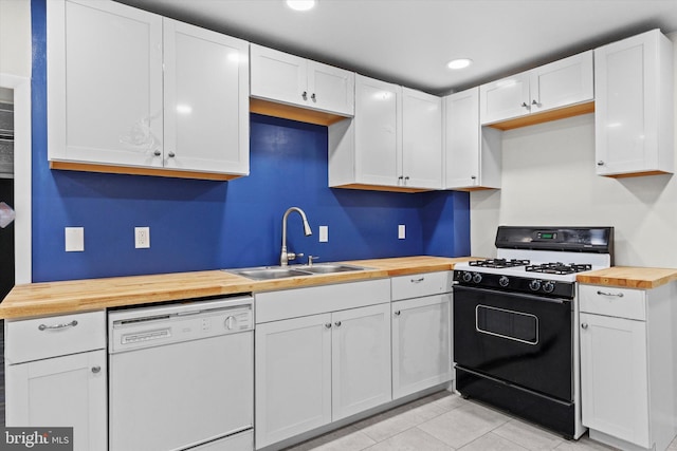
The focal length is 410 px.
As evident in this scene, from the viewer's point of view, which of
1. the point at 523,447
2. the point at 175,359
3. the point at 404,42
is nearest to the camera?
the point at 175,359

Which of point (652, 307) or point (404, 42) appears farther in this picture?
point (404, 42)

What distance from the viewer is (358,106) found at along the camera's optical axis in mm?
2883

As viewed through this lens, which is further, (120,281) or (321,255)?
(321,255)

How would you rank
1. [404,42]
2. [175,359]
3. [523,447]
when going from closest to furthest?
1. [175,359]
2. [523,447]
3. [404,42]

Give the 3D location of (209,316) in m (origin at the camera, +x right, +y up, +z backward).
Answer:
(-0.60, -0.43, -1.91)

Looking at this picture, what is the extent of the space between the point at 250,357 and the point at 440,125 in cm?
244

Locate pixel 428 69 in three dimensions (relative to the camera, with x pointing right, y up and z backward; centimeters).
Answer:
(68, 118, -307)

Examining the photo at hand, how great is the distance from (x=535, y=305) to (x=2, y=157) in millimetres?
2987

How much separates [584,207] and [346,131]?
5.86 feet

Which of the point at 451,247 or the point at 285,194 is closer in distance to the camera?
the point at 285,194

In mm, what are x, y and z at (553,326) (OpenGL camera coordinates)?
(1230, -580, -2316)

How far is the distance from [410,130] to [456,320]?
1487mm

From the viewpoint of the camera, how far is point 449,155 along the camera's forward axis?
3389 millimetres

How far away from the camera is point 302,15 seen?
2.26 metres

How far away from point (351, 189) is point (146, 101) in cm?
166

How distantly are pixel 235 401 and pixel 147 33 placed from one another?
1900 mm

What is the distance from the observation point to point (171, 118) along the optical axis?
212 cm

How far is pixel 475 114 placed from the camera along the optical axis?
10.6 ft

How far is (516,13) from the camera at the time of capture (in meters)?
2.26

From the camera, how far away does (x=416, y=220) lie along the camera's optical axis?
3740mm

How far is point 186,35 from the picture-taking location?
85.2 inches

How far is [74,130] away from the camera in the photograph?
189 centimetres
